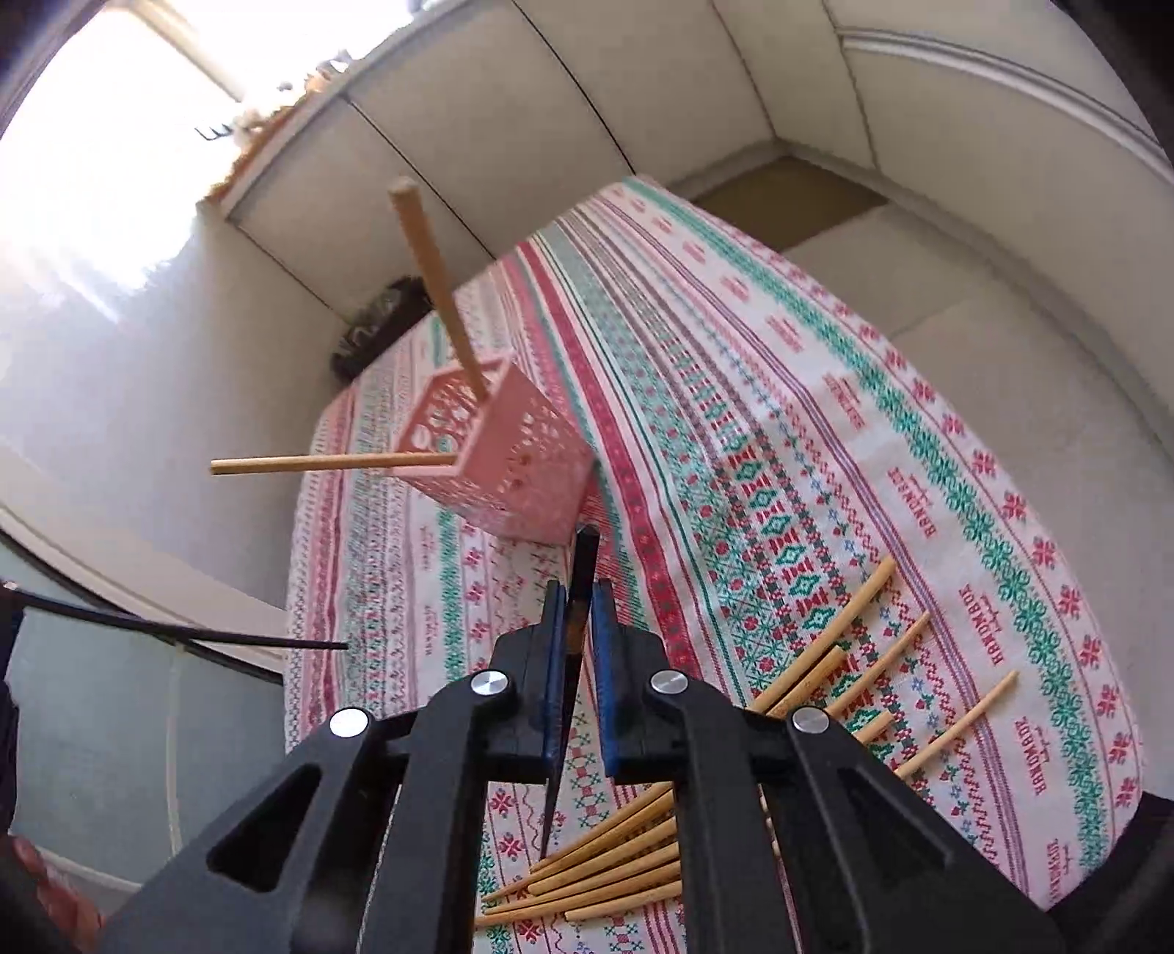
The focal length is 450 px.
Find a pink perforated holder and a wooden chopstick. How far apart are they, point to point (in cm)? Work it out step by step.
Pink perforated holder: at (519, 475), depth ≈ 24.2 cm
Wooden chopstick: at (307, 461), depth ≈ 20.8 cm
Gap across the image ≈ 11.2 cm
Depth gap = 24.2 - 20.8 = 3.4 cm
Total distance = √(gap across the image² + depth gap²) = √(11.2² + 3.4²) = 11.7 cm
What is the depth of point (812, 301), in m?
0.264
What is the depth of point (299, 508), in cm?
50.7
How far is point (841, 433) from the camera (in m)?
0.211
